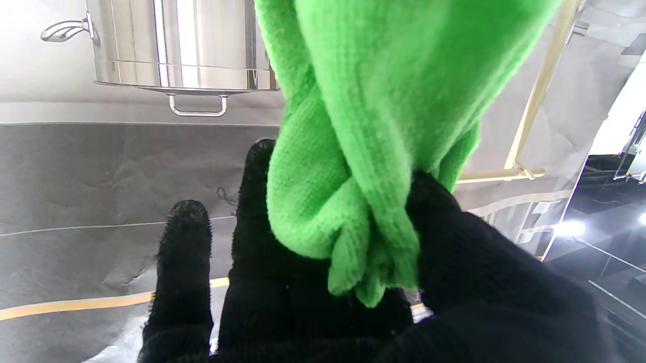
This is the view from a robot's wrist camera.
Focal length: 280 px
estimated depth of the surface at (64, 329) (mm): 482
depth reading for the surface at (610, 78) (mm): 895
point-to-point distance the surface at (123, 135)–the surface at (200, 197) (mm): 155
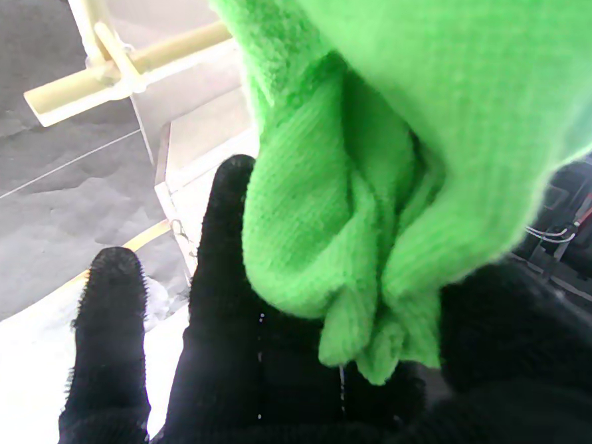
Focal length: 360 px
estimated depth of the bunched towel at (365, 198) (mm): 71
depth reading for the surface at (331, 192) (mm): 70
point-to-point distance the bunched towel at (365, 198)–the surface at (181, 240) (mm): 515
